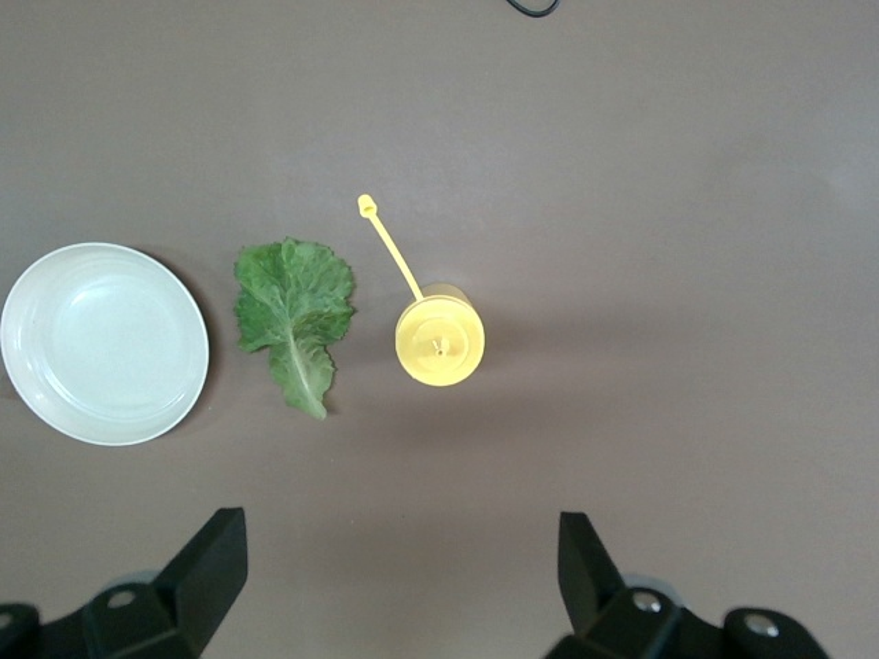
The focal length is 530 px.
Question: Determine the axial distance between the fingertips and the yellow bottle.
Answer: Roughly 7.9 in.

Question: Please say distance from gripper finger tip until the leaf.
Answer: Close to 14.9 in.

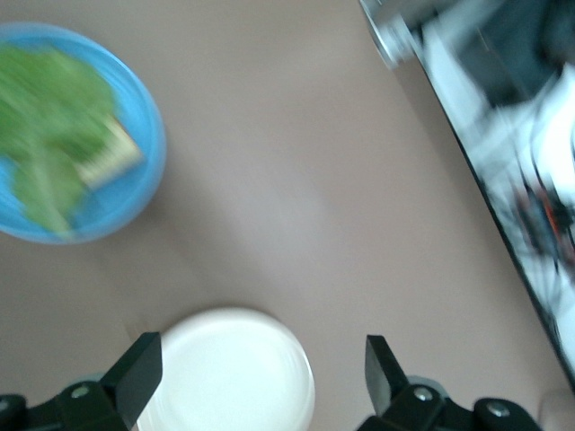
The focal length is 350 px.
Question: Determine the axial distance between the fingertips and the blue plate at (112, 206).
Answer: Roughly 7.9 in.

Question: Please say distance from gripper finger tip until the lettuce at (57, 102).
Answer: Close to 12.2 in.

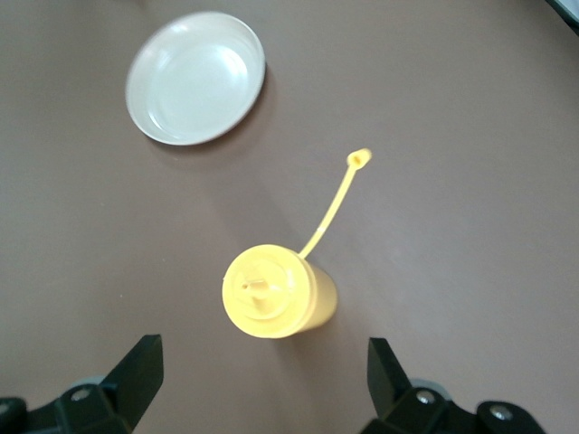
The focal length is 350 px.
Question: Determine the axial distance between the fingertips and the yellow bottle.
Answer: Roughly 2.3 in.

